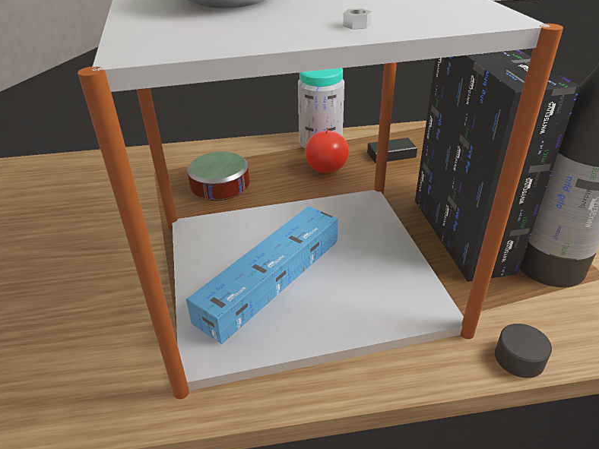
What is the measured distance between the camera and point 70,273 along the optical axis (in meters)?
0.576

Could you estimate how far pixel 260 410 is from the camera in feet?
1.408

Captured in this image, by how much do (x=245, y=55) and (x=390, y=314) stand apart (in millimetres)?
309

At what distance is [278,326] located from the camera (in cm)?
48.8

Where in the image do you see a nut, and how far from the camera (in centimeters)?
[356,18], 31.5 centimeters

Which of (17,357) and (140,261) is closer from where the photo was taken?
(140,261)

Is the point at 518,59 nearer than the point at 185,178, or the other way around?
the point at 518,59

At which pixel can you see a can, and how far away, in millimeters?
[218,175], 673 millimeters

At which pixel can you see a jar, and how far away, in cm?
[320,102], 73.2 cm

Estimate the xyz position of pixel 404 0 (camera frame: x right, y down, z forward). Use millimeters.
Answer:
(80, -170, 376)

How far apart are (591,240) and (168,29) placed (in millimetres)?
444

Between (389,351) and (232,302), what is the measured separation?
0.158 metres

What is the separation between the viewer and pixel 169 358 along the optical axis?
40.4 cm

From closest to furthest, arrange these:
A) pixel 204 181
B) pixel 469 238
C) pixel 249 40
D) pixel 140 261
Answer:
pixel 249 40 < pixel 140 261 < pixel 469 238 < pixel 204 181

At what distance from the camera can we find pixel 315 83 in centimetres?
71.8

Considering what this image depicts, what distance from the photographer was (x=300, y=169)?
751 mm

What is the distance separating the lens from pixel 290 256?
1.693ft

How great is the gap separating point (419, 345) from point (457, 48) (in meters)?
0.286

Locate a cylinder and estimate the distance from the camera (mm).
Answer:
[523,350], 442 mm

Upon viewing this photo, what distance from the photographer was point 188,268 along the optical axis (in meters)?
0.558

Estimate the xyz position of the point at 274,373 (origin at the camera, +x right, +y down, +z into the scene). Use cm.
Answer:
(-2.4, 13.8, 45.9)
